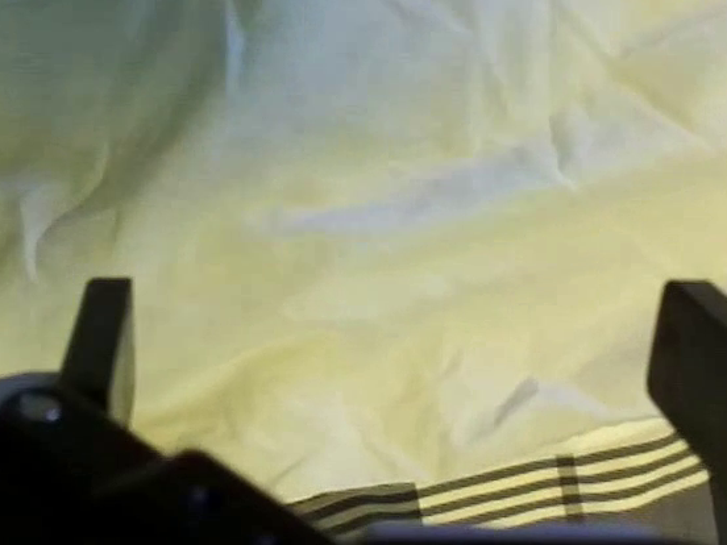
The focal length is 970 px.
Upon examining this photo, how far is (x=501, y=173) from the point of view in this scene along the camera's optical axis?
0.410 meters

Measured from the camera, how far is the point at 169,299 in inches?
15.53

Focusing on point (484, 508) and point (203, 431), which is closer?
point (203, 431)

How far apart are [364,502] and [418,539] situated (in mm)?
396

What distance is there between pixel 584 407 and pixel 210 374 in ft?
0.554

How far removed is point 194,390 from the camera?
1.363 ft

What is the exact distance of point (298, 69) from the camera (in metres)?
0.374

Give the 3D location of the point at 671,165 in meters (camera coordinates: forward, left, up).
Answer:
(0.430, -0.126, 0.046)

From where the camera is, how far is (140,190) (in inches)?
14.91

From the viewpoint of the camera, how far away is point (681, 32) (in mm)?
412

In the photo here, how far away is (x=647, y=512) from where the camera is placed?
54.6 cm

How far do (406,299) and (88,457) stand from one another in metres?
0.318

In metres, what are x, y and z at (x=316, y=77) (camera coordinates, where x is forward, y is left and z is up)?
(0.377, 0.019, 0.077)

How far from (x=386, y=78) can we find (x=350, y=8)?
31 mm

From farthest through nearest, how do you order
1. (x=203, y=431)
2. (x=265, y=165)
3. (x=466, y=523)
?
(x=466, y=523), (x=203, y=431), (x=265, y=165)

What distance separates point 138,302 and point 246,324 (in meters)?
0.046

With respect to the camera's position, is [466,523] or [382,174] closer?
[382,174]

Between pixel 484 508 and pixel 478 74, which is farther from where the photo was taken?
pixel 484 508

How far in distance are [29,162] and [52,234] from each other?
31 millimetres

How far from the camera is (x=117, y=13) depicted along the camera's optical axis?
365mm

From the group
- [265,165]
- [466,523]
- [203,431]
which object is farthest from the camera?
[466,523]

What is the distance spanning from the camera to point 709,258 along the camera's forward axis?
1.488ft

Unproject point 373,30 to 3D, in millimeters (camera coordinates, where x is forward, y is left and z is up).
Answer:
(379, -3, 95)
